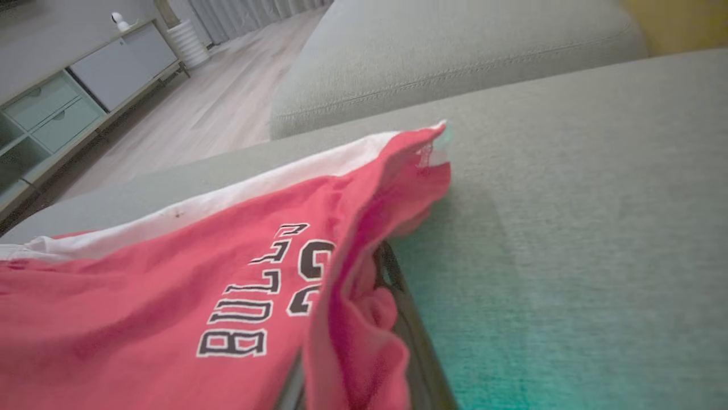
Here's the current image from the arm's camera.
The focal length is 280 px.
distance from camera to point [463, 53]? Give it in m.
The camera is 0.355 m from point [463, 53].
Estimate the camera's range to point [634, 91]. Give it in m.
Around 0.174 m.
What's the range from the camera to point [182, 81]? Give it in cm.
247.2 cm, roughly.
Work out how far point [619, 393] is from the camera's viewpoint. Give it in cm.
Point [619, 393] sits about 8.2 cm away.
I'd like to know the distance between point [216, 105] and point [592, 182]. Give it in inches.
Straight line: 78.6 in.
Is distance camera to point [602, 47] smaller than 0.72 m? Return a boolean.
True
